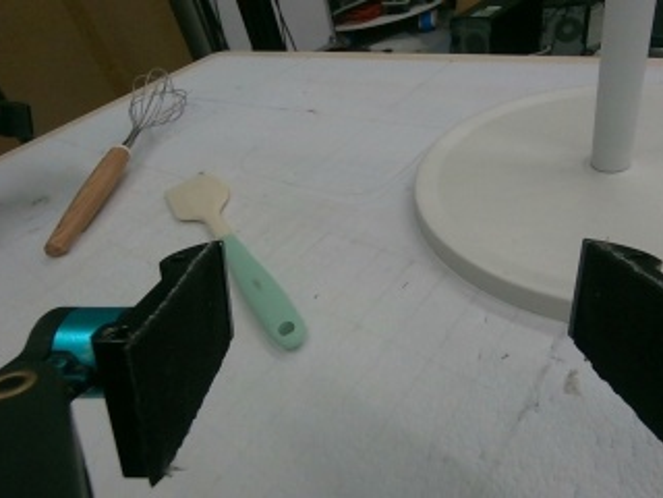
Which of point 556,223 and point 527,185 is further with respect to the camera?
point 527,185

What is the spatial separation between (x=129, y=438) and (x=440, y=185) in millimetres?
217

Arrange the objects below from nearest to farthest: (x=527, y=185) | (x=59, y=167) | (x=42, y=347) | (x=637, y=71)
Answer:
1. (x=42, y=347)
2. (x=637, y=71)
3. (x=527, y=185)
4. (x=59, y=167)

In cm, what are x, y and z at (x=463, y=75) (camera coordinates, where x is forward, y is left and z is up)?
(40.0, -11.9, 15.6)

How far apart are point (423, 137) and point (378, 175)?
5.4 centimetres

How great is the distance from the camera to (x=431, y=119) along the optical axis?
34.7 centimetres

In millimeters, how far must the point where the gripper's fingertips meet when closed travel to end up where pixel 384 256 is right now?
125

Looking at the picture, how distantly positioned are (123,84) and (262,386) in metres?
2.03

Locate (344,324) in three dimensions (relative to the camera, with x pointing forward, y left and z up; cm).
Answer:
(20.7, -0.6, -3.5)

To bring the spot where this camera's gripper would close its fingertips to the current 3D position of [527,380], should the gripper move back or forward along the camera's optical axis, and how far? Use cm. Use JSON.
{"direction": "forward", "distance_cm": 5.1}

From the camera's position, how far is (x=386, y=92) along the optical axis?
1.350ft

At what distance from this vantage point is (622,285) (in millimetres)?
80

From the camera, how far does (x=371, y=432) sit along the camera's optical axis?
164 mm

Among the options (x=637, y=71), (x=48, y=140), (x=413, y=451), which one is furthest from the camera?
(x=48, y=140)

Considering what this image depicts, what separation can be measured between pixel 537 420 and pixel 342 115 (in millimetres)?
307

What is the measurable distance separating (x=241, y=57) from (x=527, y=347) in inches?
23.66

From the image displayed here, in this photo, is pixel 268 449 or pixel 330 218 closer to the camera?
pixel 268 449

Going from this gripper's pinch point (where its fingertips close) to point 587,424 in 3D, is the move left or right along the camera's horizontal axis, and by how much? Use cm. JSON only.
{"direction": "right", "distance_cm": 7.1}

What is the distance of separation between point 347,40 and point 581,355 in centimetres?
287.7

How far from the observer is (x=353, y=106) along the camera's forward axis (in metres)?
0.40

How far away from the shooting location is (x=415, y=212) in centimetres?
26.0

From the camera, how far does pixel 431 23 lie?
2614mm

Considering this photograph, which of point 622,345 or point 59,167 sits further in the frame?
point 59,167

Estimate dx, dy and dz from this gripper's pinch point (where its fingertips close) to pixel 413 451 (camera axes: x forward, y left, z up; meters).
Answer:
(0.043, -0.014, -0.064)

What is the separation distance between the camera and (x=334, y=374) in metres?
0.19

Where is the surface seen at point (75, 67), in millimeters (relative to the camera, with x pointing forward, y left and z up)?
(1767, 978, 695)

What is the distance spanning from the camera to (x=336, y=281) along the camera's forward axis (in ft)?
0.76
